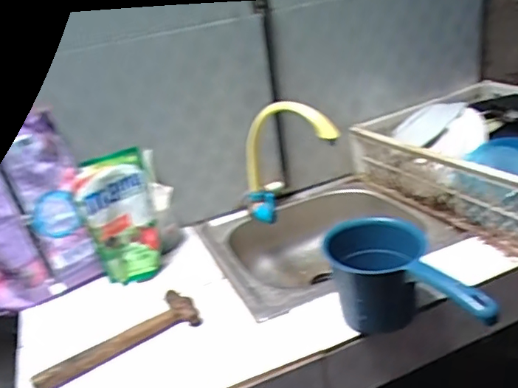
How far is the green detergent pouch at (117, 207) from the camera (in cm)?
94.0
